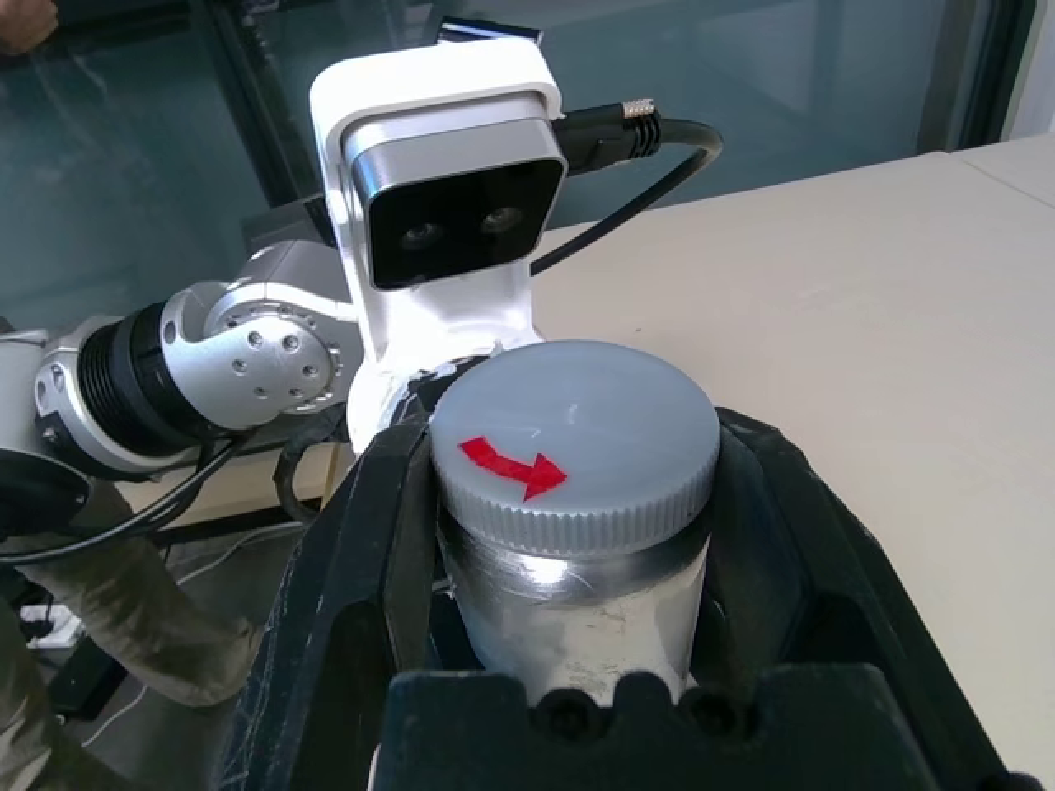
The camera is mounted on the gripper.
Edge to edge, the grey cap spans 0.05 m.
